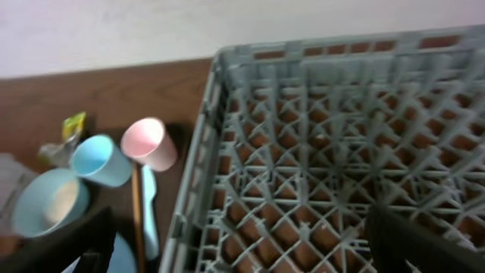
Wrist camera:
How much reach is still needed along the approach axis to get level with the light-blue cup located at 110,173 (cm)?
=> 28.5 centimetres.
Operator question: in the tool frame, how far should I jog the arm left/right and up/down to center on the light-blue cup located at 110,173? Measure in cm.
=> Left by 22.7 centimetres, down by 16.5 centimetres.
